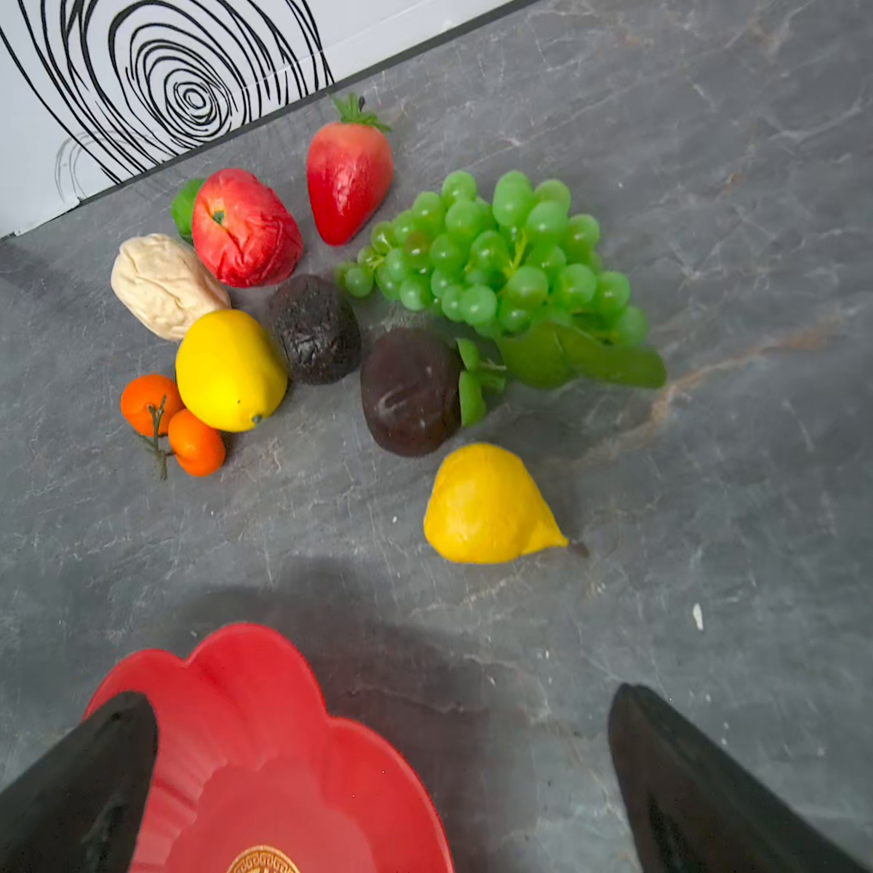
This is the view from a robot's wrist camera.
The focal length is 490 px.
Input: How wide should I open the fingers to get around the lemon located at <490, 522>, in centimetres?
Output: 5.1 cm
Input: Distance between the lemon located at <490, 522> and the red scalloped fruit bowl located at <281, 789> please
[centimetres]
Output: 17.4 cm
Input: I'd like the distance from the camera to the lemon located at <490, 522>. [centimetres]
Output: 20.1 cm
